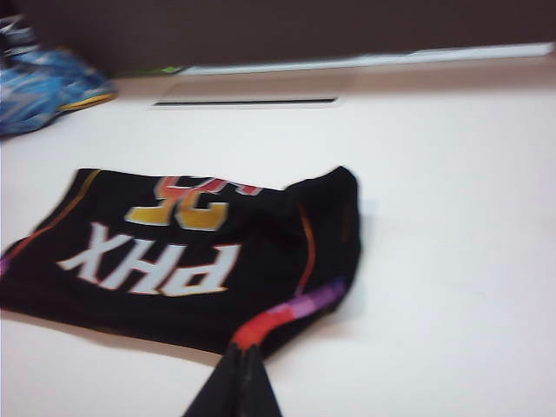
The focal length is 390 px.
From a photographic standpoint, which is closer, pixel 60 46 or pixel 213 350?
pixel 213 350

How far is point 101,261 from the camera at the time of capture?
0.441 meters

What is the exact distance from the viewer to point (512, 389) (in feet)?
0.872

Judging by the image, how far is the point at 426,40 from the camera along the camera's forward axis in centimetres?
63.5

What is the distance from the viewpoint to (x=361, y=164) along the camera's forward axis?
493 millimetres

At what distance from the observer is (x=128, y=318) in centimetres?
36.9

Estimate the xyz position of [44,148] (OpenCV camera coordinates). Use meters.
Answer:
(-0.437, -0.109, 0.729)

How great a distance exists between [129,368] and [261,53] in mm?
606

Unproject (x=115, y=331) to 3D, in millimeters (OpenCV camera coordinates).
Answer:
(-154, 114, 366)

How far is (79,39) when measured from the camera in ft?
2.908

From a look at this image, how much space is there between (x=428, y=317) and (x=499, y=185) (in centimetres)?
18.4

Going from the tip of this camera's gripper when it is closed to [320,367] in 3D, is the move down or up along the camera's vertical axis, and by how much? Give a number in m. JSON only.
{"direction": "down", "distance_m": 0.086}

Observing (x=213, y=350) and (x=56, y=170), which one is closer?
(x=213, y=350)

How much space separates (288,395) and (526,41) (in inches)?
23.77

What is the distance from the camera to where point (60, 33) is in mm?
890

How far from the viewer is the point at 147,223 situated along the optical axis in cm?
47.5

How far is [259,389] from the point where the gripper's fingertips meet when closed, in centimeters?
1.6

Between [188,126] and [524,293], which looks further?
[188,126]

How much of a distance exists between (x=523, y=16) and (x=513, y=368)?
20.29 inches

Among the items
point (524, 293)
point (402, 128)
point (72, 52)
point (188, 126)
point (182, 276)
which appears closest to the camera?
point (524, 293)

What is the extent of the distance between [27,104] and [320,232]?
70.0 cm

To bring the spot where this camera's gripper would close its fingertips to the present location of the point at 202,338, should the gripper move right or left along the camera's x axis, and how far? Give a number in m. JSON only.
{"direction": "left", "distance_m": 0.058}

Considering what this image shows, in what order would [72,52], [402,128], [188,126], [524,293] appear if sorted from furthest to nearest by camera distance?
[72,52]
[188,126]
[402,128]
[524,293]

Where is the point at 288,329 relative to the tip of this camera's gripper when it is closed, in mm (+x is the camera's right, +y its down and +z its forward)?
(14, 62, 225)

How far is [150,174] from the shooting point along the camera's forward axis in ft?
1.903

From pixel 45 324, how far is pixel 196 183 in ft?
0.720

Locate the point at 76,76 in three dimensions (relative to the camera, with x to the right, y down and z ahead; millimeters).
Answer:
(-447, -283, 861)
